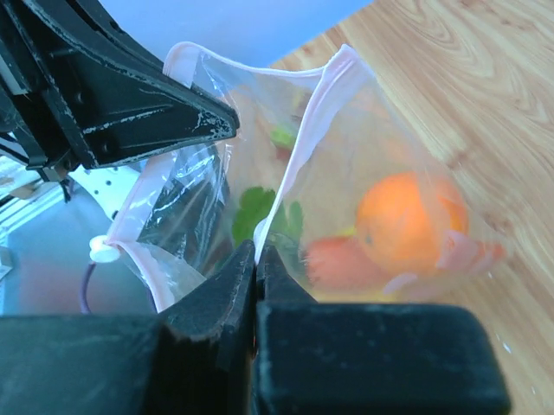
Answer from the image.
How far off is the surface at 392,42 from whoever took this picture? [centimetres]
It's about 54.7 cm away.
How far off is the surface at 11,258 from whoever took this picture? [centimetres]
It's about 70.4 cm away.
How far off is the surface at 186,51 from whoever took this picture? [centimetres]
It's about 19.6 cm away.
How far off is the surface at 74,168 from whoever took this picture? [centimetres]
It's about 20.3 cm away.
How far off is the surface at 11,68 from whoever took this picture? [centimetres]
It's about 15.9 cm away.
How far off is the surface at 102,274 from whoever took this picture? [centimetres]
It's about 59.2 cm away.
